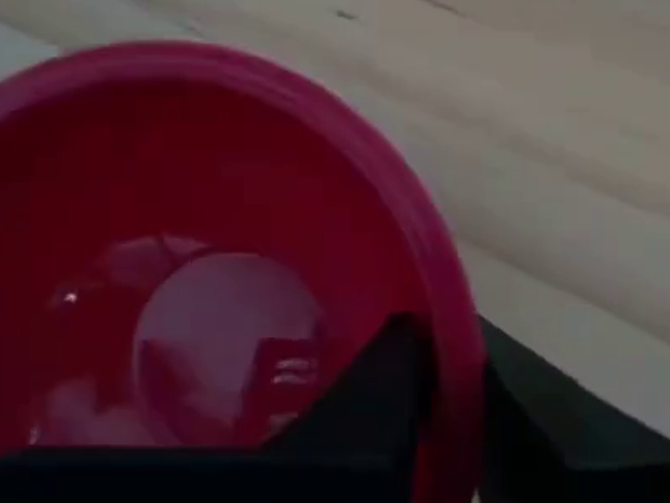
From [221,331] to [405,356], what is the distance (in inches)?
2.25

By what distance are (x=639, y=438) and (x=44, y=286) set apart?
0.122m

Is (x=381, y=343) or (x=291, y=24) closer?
(x=381, y=343)

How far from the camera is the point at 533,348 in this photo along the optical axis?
13.4 centimetres

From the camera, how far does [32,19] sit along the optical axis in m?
0.171

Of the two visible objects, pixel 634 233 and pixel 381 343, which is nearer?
pixel 381 343

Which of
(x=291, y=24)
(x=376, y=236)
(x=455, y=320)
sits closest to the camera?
(x=455, y=320)

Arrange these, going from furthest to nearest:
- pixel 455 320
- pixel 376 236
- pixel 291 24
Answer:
pixel 291 24 → pixel 376 236 → pixel 455 320

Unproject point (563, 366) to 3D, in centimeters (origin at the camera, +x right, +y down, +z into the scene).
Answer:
(5.8, 2.9, 13.2)

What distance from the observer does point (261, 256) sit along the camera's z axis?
127mm

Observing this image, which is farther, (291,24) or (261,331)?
(291,24)

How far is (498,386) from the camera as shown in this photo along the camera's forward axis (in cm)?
7.5

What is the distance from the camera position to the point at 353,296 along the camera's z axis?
0.118 metres

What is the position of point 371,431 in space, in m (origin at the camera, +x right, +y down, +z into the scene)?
(0.004, 0.020, 0.061)

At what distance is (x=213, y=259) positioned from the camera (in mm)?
129

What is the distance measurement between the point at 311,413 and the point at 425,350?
30 millimetres

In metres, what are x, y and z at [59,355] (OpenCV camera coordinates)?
(-0.062, 0.023, 0.128)

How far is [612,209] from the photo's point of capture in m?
0.133

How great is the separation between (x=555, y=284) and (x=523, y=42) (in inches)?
2.60

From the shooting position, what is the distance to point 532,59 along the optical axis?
0.141 meters

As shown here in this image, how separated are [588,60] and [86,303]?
0.460 feet

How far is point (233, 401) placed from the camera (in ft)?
0.409

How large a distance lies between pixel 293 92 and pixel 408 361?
0.170 ft
